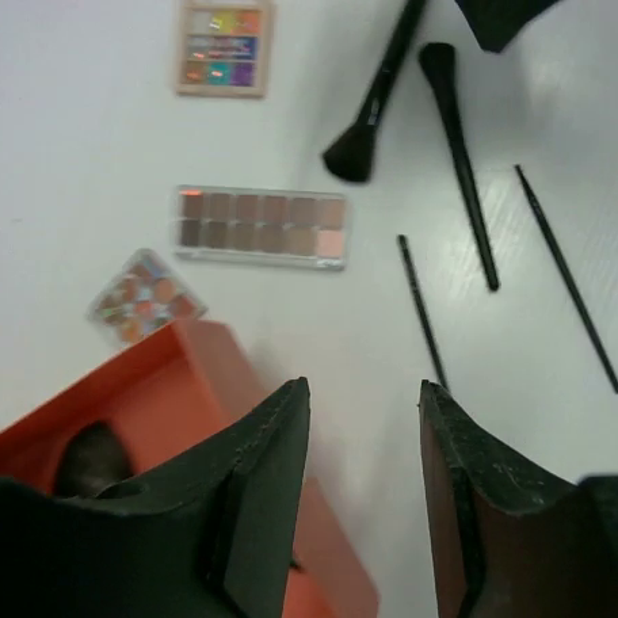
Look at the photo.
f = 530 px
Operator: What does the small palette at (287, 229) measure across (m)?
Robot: 0.051 m
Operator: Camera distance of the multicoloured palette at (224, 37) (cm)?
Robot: 38.6 cm
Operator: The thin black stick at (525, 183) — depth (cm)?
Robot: 35.3 cm
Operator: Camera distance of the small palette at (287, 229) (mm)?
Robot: 378 mm
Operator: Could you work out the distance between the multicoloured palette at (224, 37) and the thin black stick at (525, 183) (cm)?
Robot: 24.4 cm
